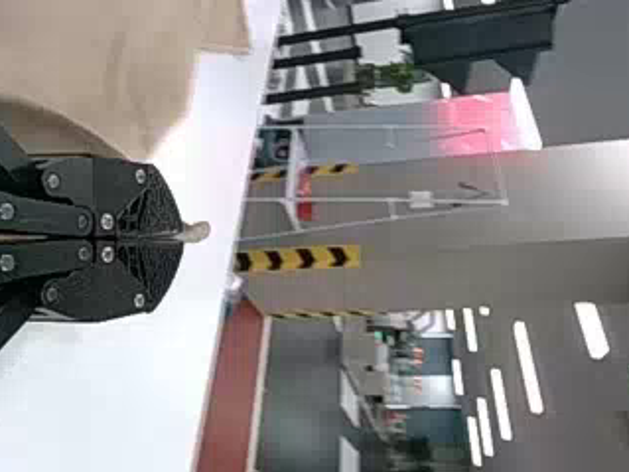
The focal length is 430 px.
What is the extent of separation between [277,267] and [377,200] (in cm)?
69.2

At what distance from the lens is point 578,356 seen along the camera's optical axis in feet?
14.221

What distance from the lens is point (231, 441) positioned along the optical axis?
7.931 ft

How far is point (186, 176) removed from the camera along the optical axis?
49.8cm

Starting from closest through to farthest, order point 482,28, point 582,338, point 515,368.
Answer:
1. point 482,28
2. point 582,338
3. point 515,368

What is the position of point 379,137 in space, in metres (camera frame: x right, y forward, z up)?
(0.414, 2.710, 0.627)

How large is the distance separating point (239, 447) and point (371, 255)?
53.68 inches

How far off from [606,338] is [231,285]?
336.3cm

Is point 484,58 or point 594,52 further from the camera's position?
point 594,52

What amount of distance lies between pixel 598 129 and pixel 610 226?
164.8cm

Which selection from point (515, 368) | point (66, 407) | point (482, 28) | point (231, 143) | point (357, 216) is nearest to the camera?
point (66, 407)

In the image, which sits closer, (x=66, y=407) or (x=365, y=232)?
(x=66, y=407)

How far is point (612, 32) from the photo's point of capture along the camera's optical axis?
118.34 inches

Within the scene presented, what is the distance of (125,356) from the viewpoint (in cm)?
36.4

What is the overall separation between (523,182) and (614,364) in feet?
7.473

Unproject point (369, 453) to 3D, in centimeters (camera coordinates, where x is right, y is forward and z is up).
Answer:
(98.6, 757.5, -386.5)

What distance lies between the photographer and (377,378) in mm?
8240

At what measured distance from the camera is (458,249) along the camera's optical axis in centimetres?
224.4

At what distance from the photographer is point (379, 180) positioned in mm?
2630

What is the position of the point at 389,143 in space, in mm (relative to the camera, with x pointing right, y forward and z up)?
(464, 2635, 573)

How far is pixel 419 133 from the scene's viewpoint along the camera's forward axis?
106.71 inches

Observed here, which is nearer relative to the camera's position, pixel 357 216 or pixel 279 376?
pixel 357 216

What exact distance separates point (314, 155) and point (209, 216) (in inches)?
91.53
